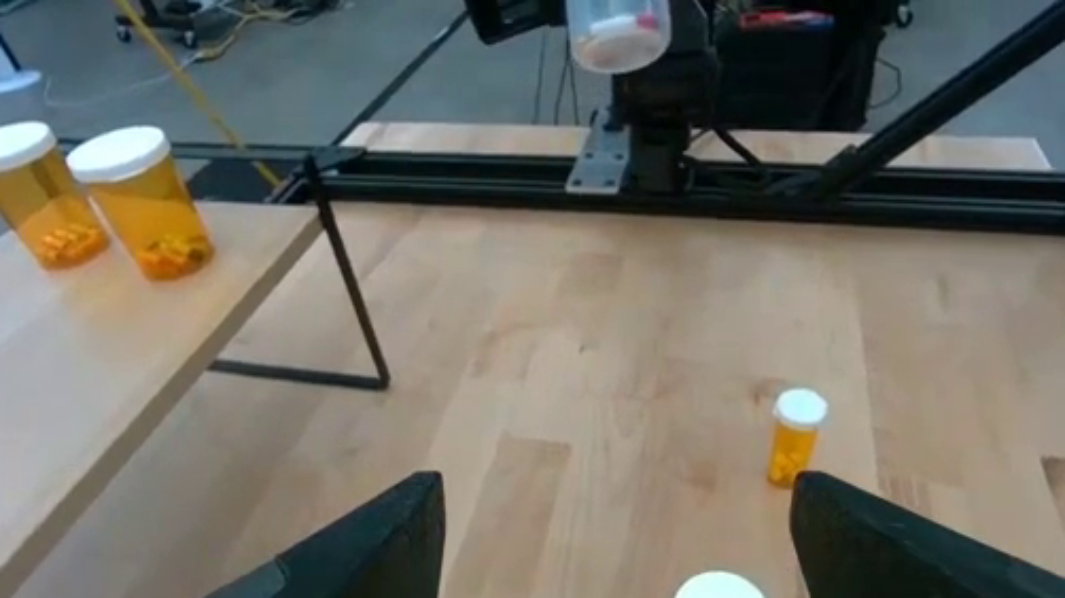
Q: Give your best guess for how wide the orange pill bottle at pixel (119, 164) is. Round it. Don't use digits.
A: four centimetres
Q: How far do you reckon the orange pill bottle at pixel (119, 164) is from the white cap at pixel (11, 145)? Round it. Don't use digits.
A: eight centimetres
